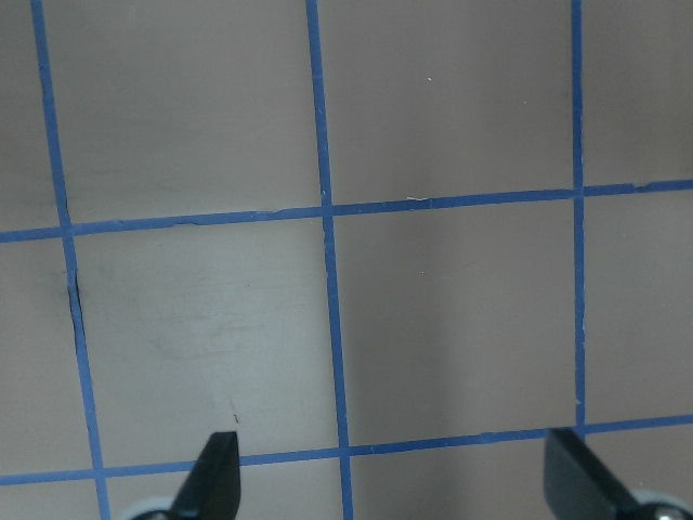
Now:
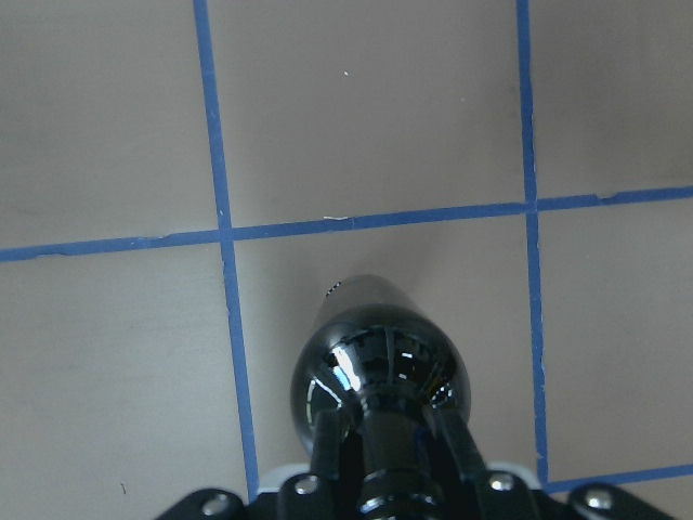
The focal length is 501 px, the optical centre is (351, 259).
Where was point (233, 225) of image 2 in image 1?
[333, 203]
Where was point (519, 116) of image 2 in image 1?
[571, 117]
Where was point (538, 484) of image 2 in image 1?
[577, 425]
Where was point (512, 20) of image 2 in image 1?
[568, 37]
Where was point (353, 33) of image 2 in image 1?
[437, 46]
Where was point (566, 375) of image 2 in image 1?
[603, 334]
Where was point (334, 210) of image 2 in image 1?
[416, 192]
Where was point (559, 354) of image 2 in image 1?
[598, 317]
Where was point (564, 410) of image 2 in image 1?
[601, 363]
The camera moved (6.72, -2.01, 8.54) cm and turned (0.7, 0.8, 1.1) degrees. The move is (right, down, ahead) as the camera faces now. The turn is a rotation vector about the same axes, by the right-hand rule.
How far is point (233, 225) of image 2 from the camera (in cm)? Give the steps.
In image 1: (333, 203)
Lens distortion: small
Corrected for the turn = (333, 203) rotated by (-0.7, -0.8, -1.1) degrees = (325, 210)
Shift in x = 325 - 233 = 92 px
Pixels from centre = 325 - 351 = -26 px
Depth = (focal length * move right - pixels from centre * move ahead) / shift = (501 * 6.72 - (-26) * 8.54) / 92 = (3366.72 - (-222.04)) / 92 = 3588.76 / 92 = 39.0 cm
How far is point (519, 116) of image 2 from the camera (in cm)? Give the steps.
In image 1: (571, 117)
Lens distortion: small
Corrected for the turn = (571, 117) rotated by (-0.7, -0.8, -1.1) degrees = (559, 120)
Shift in x = 559 - 519 = 40 px
Pixels from centre = 559 - 351 = 208 px
Depth = (focal length * move right - pixels from centre * move ahead) / shift = (501 * 6.72 - 208 * 8.54) / 40 = (3366.72 - 1776.32) / 40 = 1590.4 / 40 = 39.8 cm
